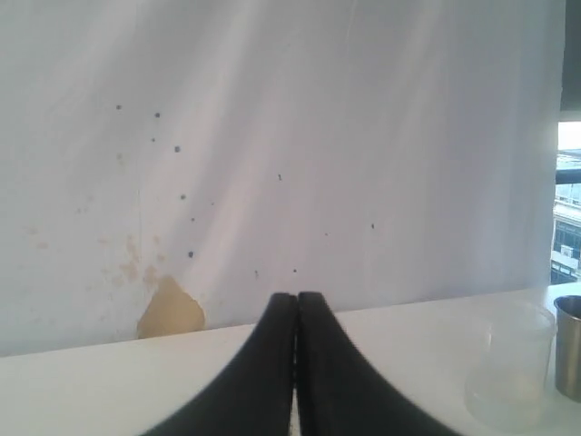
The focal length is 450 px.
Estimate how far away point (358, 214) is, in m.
0.846
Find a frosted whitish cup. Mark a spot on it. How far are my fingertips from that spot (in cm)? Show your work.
Where the fingertips would meet: pixel (295, 317), depth ≈ 12.0 cm
Frosted whitish cup: pixel (511, 366), depth ≈ 52.7 cm
Ahead = object depth − fingertip depth = 52.7 − 12.0 = 40.7 cm
Right of the fingertips ≈ 25.8 cm
Down from the fingertips ≈ 16.5 cm
Total distance = √(ahead² + right² + down²) = √(40.7² + 25.8² + 16.5²) = 50.9 cm
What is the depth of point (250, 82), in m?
0.765
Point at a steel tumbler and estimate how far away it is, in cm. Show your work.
Location: (570, 347)
Edges: (567, 295), (567, 396)
Apparent size = 396 − 295 = 101 px
Physical size ≈ 13.3 cm
Distance from the camera = focal length × physical size / apparent size = 450 × 13.3 / 101 = 59.3 cm
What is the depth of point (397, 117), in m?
0.841
